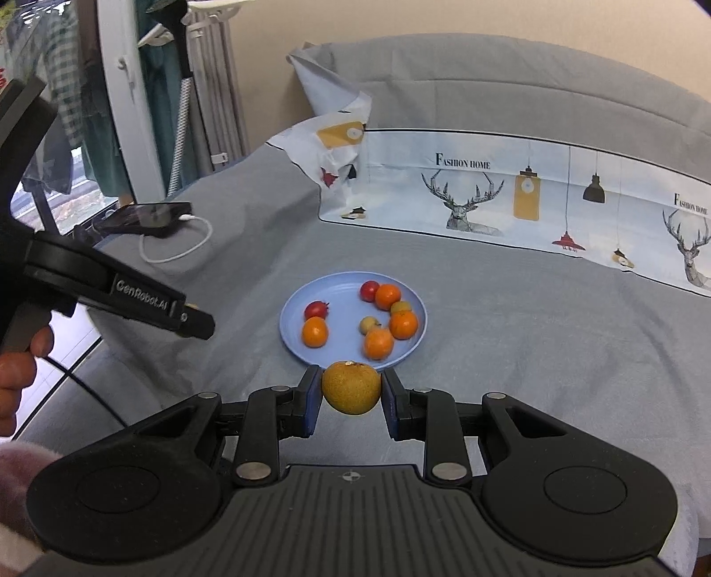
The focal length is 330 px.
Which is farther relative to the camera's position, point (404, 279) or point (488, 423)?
point (404, 279)

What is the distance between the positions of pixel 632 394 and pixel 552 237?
0.40 metres

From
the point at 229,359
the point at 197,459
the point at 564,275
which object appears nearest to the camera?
the point at 197,459

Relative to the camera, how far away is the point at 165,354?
1.189 feet

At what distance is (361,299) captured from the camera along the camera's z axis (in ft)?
1.62

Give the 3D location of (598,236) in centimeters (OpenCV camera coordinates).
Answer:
(54.2, -13.4, 58.2)

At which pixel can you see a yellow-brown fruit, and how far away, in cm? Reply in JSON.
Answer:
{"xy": [351, 387], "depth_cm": 12.4}

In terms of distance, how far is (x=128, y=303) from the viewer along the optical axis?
11.8 centimetres

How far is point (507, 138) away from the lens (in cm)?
61.4

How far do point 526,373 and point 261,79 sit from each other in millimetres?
1132

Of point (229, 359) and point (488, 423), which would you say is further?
point (229, 359)

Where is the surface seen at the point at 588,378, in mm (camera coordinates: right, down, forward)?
(301, 104, 341)

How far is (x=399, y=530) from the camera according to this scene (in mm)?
42

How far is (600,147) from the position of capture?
1.716ft

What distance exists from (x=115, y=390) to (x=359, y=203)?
64.6cm

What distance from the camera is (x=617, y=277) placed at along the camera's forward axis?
489 mm

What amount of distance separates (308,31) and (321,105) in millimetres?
356

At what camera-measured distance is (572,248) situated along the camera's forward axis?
57.7cm
